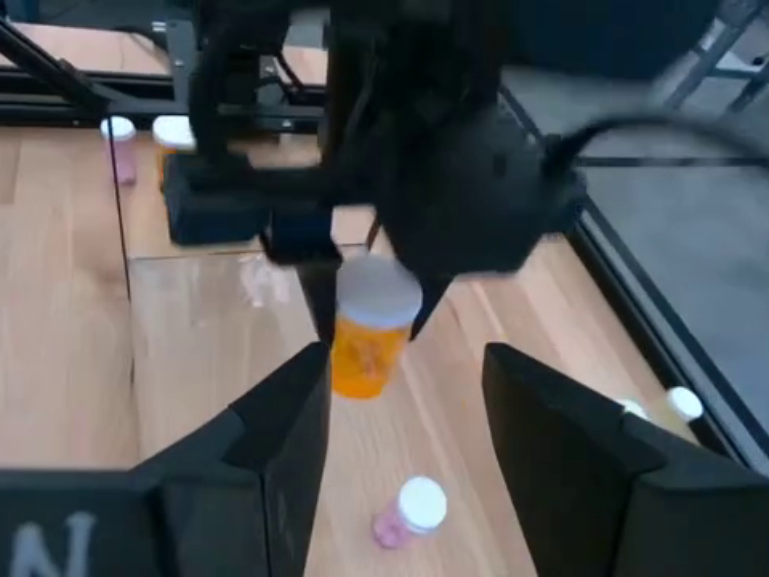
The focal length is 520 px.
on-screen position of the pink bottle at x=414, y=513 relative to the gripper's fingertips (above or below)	Below.
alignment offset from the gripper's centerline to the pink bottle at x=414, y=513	2.0 centimetres to the right, then 15.0 centimetres down.
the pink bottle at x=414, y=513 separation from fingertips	19.0 centimetres.
